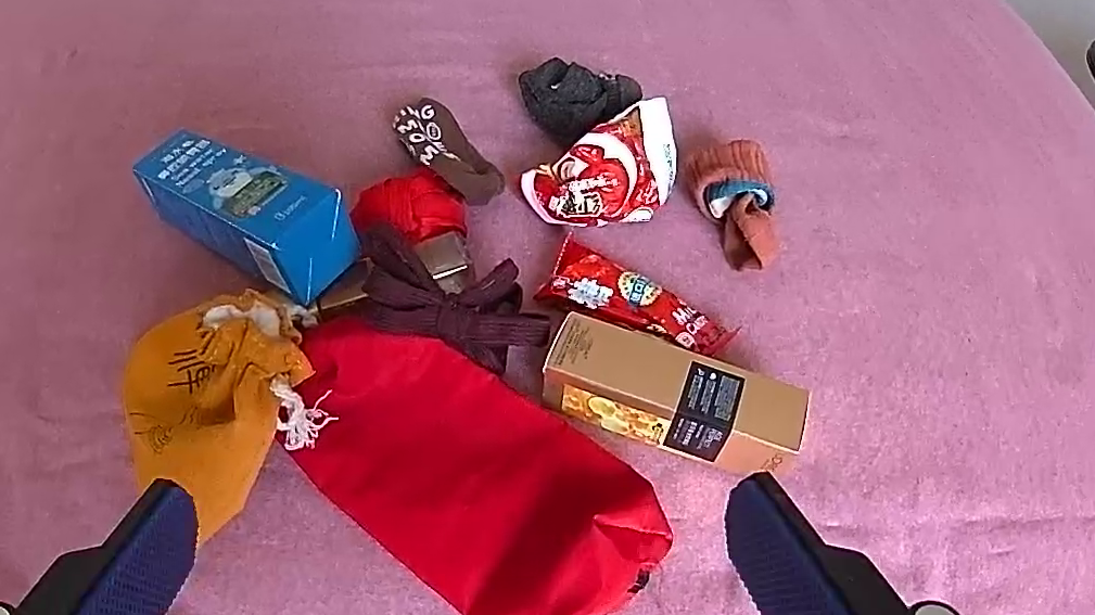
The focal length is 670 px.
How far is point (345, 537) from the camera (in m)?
0.295
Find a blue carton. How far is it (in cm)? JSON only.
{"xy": [246, 210], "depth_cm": 33.5}
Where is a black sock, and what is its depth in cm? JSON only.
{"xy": [572, 94], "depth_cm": 40.7}
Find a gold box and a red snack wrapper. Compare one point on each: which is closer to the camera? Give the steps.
Gold box: pixel (675, 395), depth: about 28.7 cm
Red snack wrapper: pixel (632, 297), depth: about 34.3 cm
Depths: 28.7 < 34.3
Answer: gold box
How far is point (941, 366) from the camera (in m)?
0.314
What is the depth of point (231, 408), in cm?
27.9
